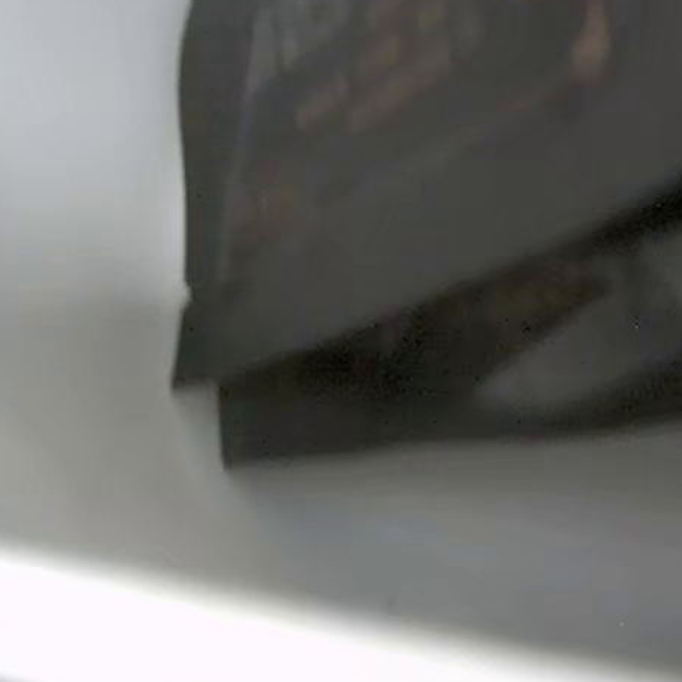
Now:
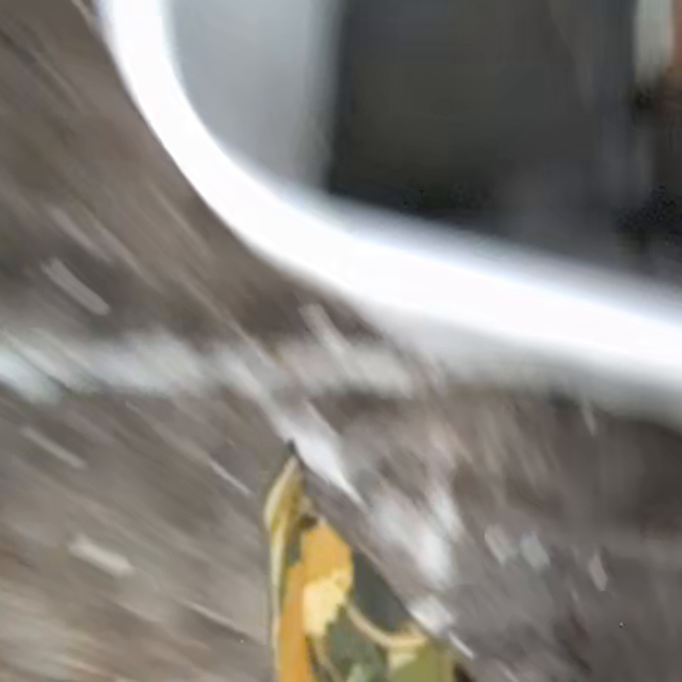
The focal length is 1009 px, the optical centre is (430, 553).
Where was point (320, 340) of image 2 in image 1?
hidden
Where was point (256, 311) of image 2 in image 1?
hidden
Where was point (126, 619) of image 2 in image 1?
out of view
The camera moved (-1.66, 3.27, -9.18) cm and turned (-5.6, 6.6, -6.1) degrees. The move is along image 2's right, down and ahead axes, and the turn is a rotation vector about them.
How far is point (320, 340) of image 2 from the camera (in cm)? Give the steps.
In image 1: hidden, so can't triangulate
Depth by eye: about 20.4 cm
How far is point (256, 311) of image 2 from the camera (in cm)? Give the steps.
In image 1: hidden, so can't triangulate
Depth by eye: about 20.7 cm
